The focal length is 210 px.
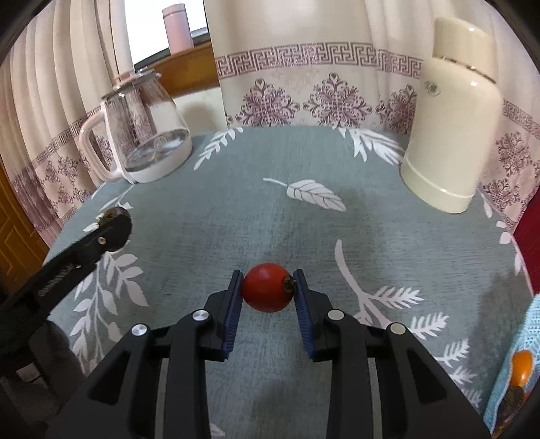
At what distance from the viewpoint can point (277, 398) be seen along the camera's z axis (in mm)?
105

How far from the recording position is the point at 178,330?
0.211 ft

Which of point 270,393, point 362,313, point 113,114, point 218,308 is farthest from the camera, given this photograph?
point 113,114

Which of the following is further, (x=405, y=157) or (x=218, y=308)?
(x=405, y=157)

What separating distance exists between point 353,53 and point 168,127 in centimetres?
37.2

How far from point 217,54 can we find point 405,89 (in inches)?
15.97

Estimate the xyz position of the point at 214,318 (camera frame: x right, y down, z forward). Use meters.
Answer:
(-0.022, 0.039, 0.076)

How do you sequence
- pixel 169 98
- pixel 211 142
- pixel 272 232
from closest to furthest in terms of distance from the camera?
1. pixel 272 232
2. pixel 169 98
3. pixel 211 142

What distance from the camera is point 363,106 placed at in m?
0.35

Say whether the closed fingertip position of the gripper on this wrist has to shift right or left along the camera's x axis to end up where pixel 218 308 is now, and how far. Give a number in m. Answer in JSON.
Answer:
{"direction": "left", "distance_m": 0.022}

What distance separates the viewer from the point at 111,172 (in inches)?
11.55

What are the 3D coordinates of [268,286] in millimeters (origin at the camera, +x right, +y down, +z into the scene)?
(0, 33, 105)

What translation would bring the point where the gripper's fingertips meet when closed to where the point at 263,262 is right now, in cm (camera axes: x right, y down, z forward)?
(-0.5, -0.1, 5.6)

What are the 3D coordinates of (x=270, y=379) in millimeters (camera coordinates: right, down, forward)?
(2, 110, 116)

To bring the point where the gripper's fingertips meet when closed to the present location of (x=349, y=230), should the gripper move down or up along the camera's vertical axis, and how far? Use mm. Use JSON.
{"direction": "up", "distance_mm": 29}

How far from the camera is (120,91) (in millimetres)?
216

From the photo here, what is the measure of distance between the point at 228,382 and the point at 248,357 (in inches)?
0.99

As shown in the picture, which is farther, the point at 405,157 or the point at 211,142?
the point at 211,142

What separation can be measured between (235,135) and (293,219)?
0.25m

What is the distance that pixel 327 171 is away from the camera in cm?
26.6

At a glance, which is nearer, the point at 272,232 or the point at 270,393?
the point at 270,393

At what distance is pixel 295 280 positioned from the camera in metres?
0.11

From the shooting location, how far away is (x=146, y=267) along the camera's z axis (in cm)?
19.5

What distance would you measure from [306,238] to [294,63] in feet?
1.21

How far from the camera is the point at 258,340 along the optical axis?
5.45 inches

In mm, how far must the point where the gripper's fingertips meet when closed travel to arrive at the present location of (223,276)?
68

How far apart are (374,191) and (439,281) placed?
0.440 ft
